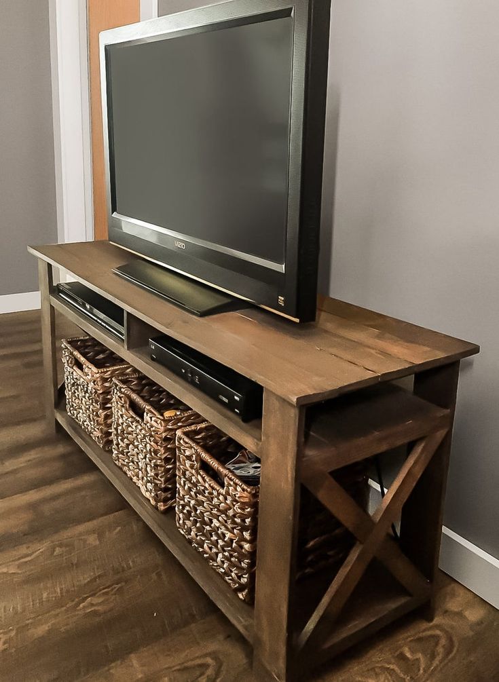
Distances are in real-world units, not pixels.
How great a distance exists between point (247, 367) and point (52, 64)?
9.54 feet

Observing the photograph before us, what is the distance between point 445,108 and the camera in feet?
4.70

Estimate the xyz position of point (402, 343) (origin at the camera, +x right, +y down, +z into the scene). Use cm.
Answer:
(32, 0, 134)

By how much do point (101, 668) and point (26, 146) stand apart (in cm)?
292

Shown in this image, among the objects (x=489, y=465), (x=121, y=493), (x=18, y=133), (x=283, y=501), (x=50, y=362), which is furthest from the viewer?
(x=18, y=133)

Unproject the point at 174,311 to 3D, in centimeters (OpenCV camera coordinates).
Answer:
(-18, -7, 154)

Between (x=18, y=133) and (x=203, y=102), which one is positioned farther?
(x=18, y=133)

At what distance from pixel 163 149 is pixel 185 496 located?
36.1 inches

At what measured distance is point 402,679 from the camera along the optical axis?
1316 millimetres

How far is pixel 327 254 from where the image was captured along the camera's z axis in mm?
1822

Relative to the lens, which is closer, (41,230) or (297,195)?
(297,195)

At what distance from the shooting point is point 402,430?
1.26m

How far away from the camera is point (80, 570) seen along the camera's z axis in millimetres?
1614

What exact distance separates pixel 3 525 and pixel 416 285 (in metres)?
1.29

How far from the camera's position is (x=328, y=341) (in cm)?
135

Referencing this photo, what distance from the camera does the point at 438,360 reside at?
1252 mm

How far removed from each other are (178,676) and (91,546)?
499mm

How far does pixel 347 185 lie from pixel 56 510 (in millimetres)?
1232

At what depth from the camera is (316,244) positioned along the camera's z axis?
4.34 feet

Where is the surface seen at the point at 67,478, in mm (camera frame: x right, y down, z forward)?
(-573, 434, 2021)

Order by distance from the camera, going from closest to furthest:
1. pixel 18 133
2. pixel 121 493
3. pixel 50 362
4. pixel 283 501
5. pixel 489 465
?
1. pixel 283 501
2. pixel 489 465
3. pixel 121 493
4. pixel 50 362
5. pixel 18 133

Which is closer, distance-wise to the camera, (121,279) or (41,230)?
(121,279)

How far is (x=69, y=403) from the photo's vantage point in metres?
2.19
